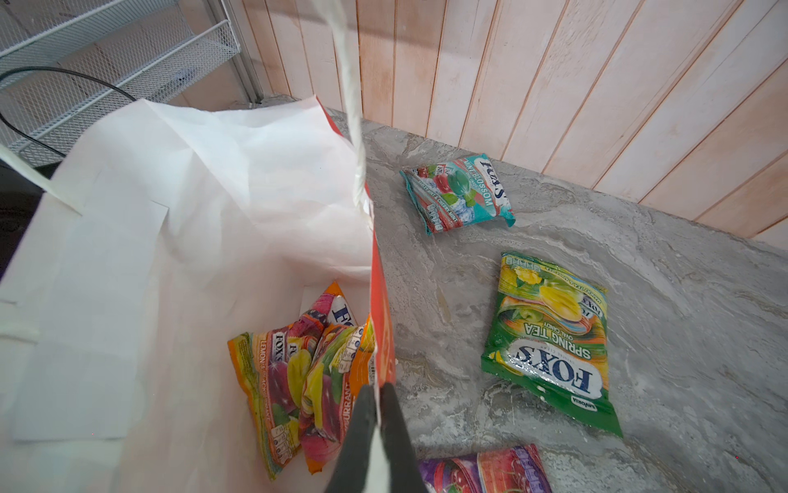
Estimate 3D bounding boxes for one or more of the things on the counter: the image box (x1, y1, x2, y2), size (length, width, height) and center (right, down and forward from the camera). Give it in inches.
green candy bag: [481, 252, 622, 436]; [6.0, 5.4, 1.4]; [7.3, 3.6, 13.3] in
teal candy bag: [400, 154, 515, 234]; [5.6, 4.3, 1.5]; [3.8, -2.9, 17.1] in

